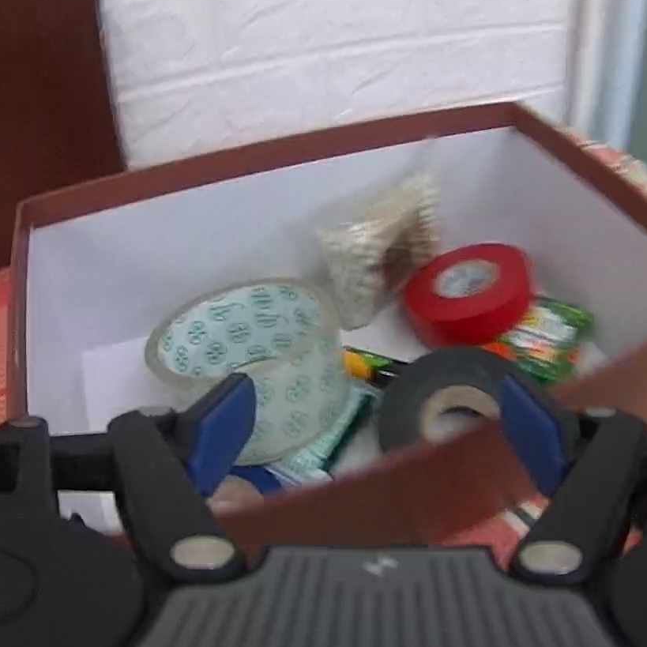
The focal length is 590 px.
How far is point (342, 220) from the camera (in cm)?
33.6
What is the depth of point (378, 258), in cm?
30.4
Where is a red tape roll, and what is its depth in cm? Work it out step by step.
Position in the image: (471, 293)
Opposite edges: (408, 316), (530, 275)
Apparent size = √((530 − 408)² + (316 − 275)²) = 129 px
True size ≈ 6.9 cm
Depth = focal length × true size / apparent size = 590 × 6.9 / 129 = 31.6 cm
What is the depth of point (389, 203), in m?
0.320
